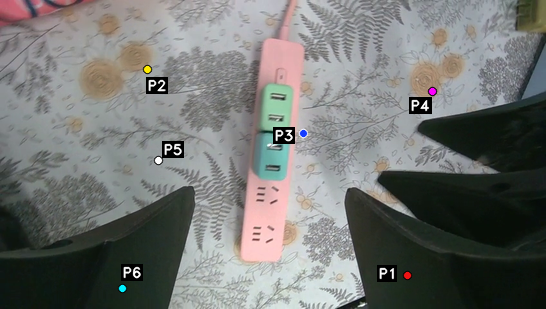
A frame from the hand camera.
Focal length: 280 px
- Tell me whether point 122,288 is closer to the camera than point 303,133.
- Yes
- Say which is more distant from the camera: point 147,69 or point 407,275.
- Point 147,69
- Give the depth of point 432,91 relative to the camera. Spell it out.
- Thirty-four centimetres
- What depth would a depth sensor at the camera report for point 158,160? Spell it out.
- Twenty-nine centimetres
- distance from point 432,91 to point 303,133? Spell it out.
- Seventeen centimetres
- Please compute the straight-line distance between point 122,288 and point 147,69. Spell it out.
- Twenty-six centimetres
